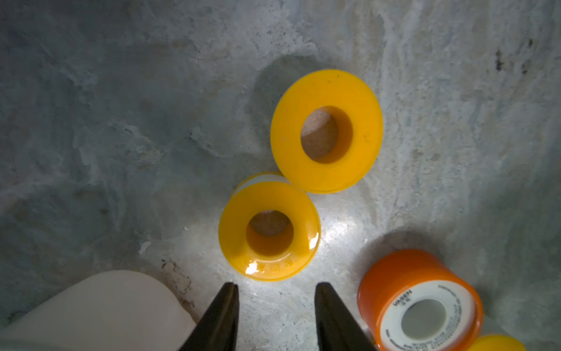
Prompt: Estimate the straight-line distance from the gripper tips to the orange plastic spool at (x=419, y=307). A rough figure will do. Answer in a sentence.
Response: From the end effector fingertips to the orange plastic spool at (x=419, y=307) it is 11 cm.

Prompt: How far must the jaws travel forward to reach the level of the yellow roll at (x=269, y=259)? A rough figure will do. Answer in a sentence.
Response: In the gripper's forward direction, the gap from the tips to the yellow roll at (x=269, y=259) measures 2 cm.

